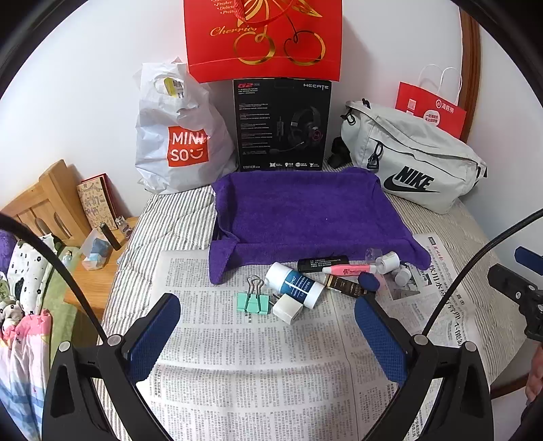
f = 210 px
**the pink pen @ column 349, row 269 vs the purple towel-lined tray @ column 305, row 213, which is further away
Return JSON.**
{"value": "purple towel-lined tray"}

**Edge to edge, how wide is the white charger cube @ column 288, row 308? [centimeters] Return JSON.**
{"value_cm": 3.0}

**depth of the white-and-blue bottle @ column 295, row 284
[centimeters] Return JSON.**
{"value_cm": 25.7}

